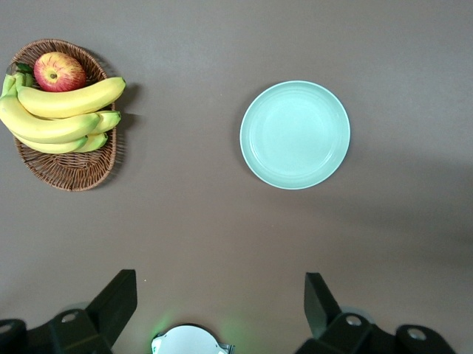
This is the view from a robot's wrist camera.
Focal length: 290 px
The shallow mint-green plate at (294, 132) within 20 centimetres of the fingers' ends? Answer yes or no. no
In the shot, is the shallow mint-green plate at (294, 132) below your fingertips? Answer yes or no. no
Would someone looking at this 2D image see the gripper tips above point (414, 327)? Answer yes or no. yes
